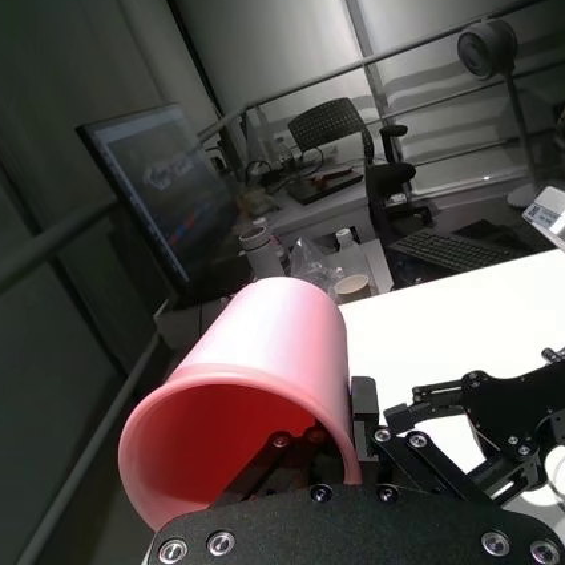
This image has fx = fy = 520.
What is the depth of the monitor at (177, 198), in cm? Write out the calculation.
Physical size: about 35.9 cm
Opposite edges: (126, 115), (212, 256)
Size in the image = sqrt((212 - 126)^2 + (256 - 115)^2) = 165 px
Distance from the camera = focal length * physical size / size in the image = 520 * 35.9 / 165 = 113.1 cm
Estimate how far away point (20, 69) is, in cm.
142.7
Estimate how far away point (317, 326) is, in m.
0.175
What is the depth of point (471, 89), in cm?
308.4
